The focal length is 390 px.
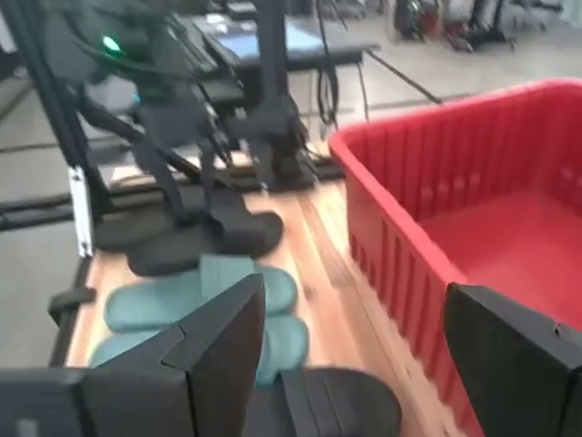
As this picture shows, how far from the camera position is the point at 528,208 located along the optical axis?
0.683m

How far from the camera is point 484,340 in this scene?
0.079 metres

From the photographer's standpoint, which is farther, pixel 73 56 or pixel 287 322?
pixel 287 322

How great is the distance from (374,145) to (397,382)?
0.323 meters

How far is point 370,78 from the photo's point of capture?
3.858 metres

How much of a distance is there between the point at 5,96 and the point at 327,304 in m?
4.355

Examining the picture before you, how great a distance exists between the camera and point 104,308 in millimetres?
540

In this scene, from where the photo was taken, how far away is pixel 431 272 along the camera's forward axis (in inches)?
13.45

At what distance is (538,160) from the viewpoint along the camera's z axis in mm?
685

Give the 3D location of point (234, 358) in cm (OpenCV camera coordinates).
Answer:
(-1.1, 2.8, 7.8)

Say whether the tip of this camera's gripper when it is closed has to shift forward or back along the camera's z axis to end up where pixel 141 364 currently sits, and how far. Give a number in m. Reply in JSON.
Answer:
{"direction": "back", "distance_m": 0.048}

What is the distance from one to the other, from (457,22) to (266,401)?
5522 mm

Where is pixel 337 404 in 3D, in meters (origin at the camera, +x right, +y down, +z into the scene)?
(0.048, 0.190, 0.396)

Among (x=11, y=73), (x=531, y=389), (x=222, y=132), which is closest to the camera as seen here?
(x=531, y=389)

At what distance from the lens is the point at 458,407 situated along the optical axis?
1.343 feet

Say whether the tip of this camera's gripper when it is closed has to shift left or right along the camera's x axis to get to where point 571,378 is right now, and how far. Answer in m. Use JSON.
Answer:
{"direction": "right", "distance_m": 0.024}

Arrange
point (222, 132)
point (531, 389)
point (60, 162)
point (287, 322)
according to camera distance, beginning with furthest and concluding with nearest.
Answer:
point (60, 162)
point (287, 322)
point (222, 132)
point (531, 389)

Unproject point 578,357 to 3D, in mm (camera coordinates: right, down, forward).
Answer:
(45, 22, 58)

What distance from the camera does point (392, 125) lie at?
0.563m

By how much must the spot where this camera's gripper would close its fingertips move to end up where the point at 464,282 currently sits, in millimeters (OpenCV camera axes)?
(129, 34, 213)

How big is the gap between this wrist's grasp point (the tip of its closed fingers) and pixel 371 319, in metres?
0.456

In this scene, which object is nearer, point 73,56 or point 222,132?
point 73,56

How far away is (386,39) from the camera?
4.929 meters

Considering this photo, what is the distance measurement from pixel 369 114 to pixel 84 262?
2844 millimetres

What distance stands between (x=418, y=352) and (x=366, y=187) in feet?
0.711

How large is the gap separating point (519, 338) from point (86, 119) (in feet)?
2.414

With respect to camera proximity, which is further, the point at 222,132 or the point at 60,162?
the point at 60,162
